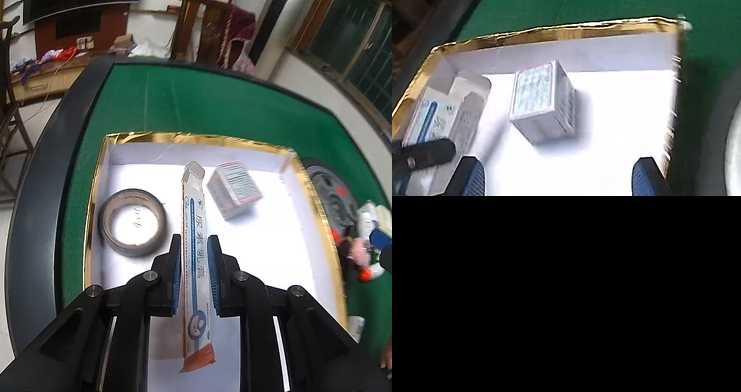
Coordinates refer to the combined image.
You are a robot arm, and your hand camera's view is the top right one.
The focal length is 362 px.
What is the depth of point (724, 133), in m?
0.204
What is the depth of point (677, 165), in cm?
20.5
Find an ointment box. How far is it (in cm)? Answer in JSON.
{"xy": [444, 113], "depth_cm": 24.6}
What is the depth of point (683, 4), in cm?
29.7
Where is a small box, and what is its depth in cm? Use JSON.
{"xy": [544, 104], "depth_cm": 23.2}
